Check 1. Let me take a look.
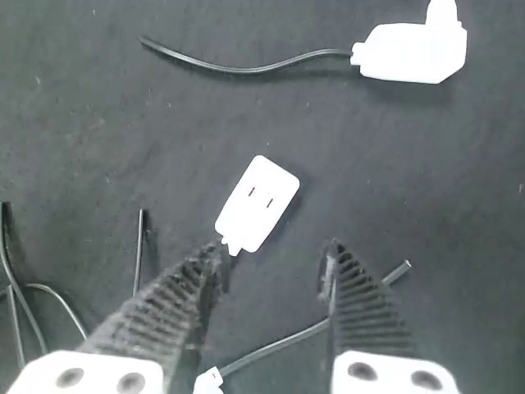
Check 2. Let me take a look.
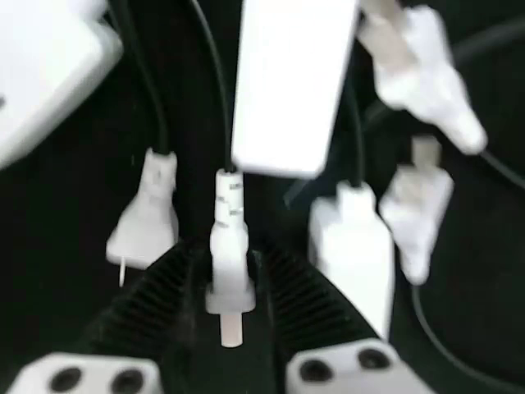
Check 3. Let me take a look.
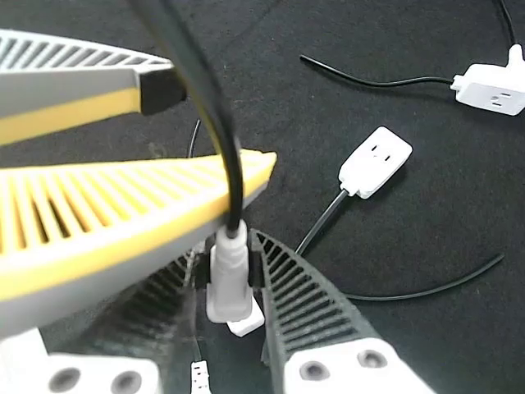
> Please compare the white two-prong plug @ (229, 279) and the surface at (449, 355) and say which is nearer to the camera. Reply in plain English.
The white two-prong plug @ (229, 279) and the surface at (449, 355) differ in depth, and the closer of them is the white two-prong plug @ (229, 279).
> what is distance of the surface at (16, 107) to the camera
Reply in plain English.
Seen from the camera, the surface at (16, 107) lies at a depth of 0.101 meters.
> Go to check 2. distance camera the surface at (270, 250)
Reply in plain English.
From where the picture was taken, the surface at (270, 250) is about 0.120 meters away.
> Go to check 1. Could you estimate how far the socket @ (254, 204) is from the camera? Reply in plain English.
The picture puts the socket @ (254, 204) at a depth of 0.209 meters.
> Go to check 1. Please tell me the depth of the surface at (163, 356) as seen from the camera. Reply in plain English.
The picture puts the surface at (163, 356) at a depth of 0.080 meters.
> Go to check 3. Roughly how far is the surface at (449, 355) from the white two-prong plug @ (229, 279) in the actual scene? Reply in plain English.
The distance of the surface at (449, 355) from the white two-prong plug @ (229, 279) is about 0.186 meters.
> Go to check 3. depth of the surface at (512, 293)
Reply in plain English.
Along the camera's viewing axis, the surface at (512, 293) is 0.243 meters out.
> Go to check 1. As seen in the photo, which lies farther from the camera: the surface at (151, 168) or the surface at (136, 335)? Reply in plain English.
Between the surface at (151, 168) and the surface at (136, 335), the more distant from the lens is the surface at (151, 168).
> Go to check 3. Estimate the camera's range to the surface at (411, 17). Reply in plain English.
The picture puts the surface at (411, 17) at a depth of 0.352 meters.
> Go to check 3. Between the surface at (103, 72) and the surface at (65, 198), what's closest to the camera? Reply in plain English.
Looking at the surface at (103, 72) and the surface at (65, 198), what sits nearer the lens is the surface at (65, 198).
